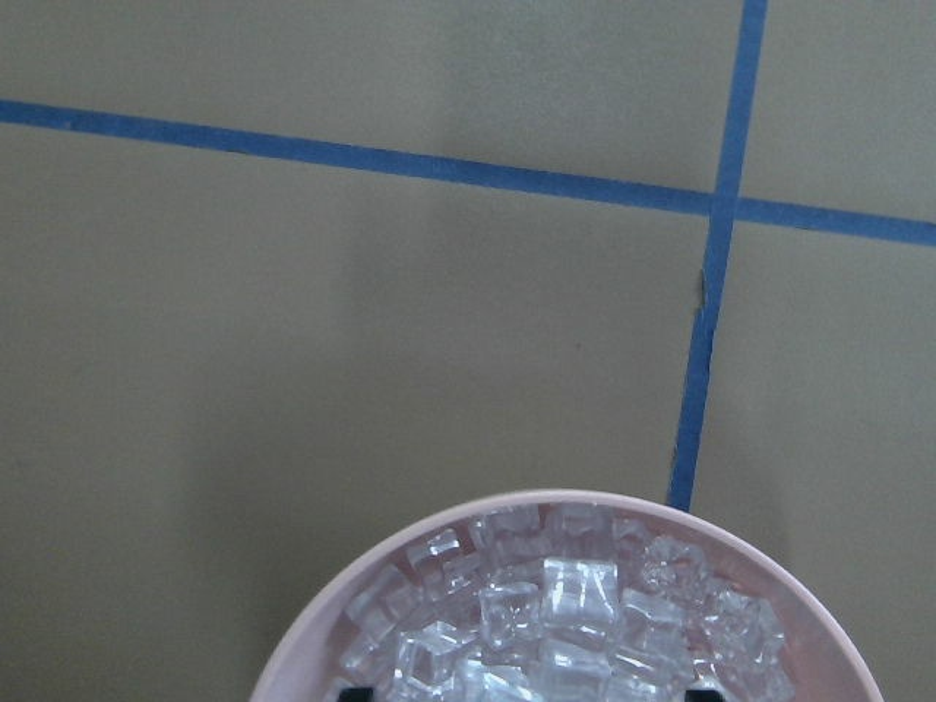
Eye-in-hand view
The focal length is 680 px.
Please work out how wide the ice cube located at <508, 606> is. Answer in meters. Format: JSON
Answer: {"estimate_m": 0.020}
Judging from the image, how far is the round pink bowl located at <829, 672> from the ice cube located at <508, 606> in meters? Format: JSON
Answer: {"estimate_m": 0.102}
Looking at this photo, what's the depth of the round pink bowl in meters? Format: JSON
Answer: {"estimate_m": 0.209}
